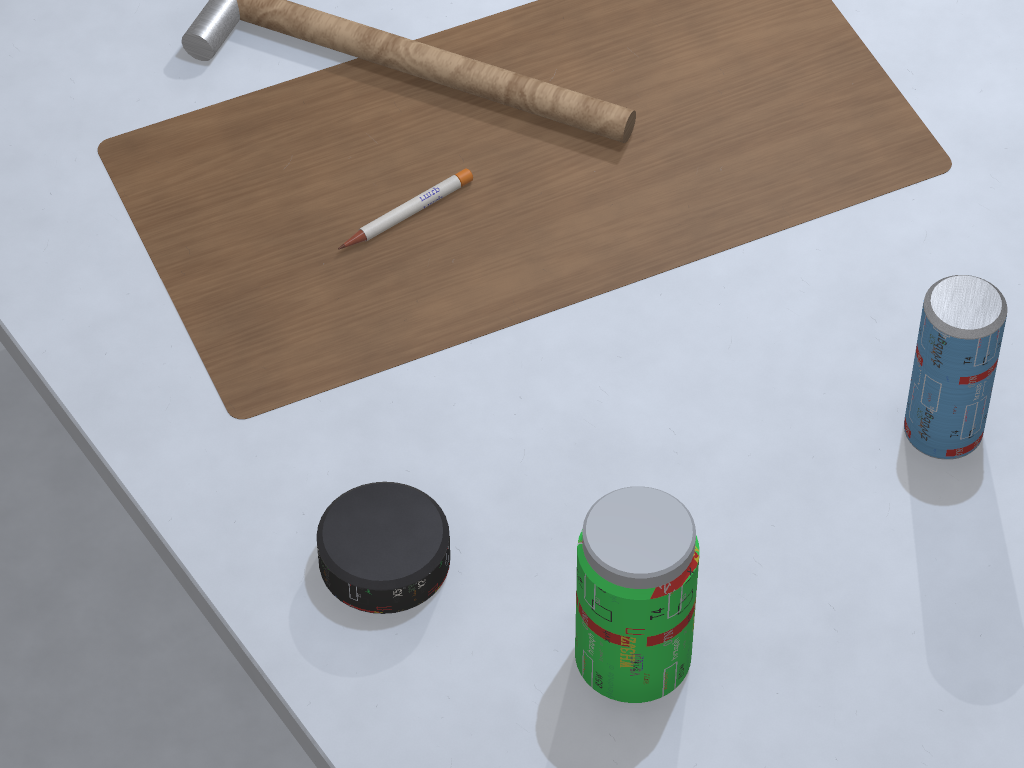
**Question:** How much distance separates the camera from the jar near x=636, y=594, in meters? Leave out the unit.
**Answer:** 1.73

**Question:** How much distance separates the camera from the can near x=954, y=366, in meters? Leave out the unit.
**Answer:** 1.86

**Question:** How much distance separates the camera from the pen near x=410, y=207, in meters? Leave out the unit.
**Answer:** 2.07

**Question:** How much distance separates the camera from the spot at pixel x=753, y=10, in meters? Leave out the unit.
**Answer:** 2.21

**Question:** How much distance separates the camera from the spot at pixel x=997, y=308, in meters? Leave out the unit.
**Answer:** 1.85

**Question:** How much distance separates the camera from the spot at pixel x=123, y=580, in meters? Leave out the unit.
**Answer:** 2.65

